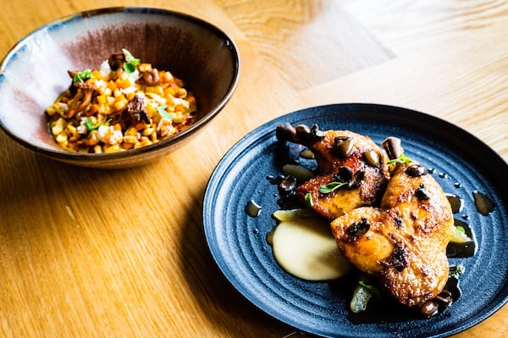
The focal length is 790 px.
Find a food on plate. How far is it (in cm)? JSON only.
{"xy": [380, 215], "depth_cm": 59.2}
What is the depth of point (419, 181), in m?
0.603
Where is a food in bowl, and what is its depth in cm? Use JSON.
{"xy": [120, 107], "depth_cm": 69.3}
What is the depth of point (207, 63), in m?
0.744
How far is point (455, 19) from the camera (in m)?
0.862
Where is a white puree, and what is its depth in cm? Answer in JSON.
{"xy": [308, 250], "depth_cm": 61.0}
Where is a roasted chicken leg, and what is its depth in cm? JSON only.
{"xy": [402, 235], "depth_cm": 57.7}
